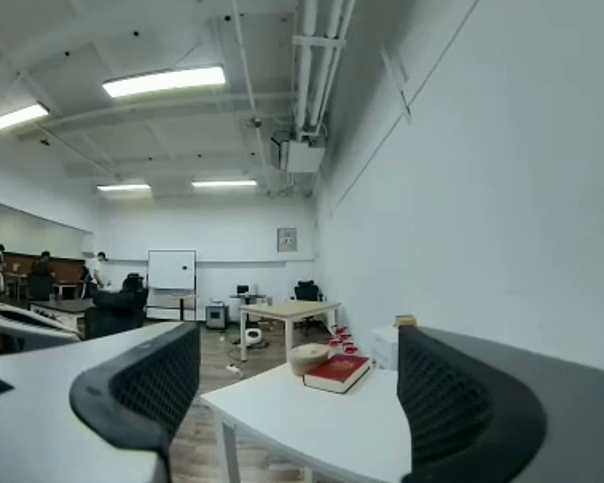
Question: Is the distance from the camera to the spot at pixel (99, 157) greater than the distance to the table @ (330, 432)?
A: Yes B: No
Answer: A

Question: Estimate how far from the lens the spot at pixel (327, 208) is.
A: 17.83 metres B: 2.08 metres C: 4.26 metres D: 8.72 metres
Answer: C

Question: in the picture how much farther away the spot at pixel (139, 169) is than the spot at pixel (219, 56)
A: 1.10 metres B: 0.55 metres C: 2.21 metres D: 0.27 metres
Answer: C

Question: How far off is the spot at pixel (182, 225) from whoever took this picture?
A: 2.72 metres B: 5.65 metres
Answer: B

Question: How far are the table @ (330, 432) and the spot at pixel (90, 243) from each other?
A: 7.53 metres B: 10.68 metres
Answer: A

Question: Depth to the spot at pixel (172, 239), please.
A: 8.75 metres B: 5.59 metres
Answer: B

Question: Determine whether the spot at pixel (90, 243) is located at a distance greater than 9 metres from the camera.
A: No B: Yes
Answer: A

Question: Distance between the spot at pixel (182, 225) and the spot at pixel (139, 169) please
A: 7.79 metres B: 2.83 metres C: 1.70 metres D: 4.69 metres
Answer: C

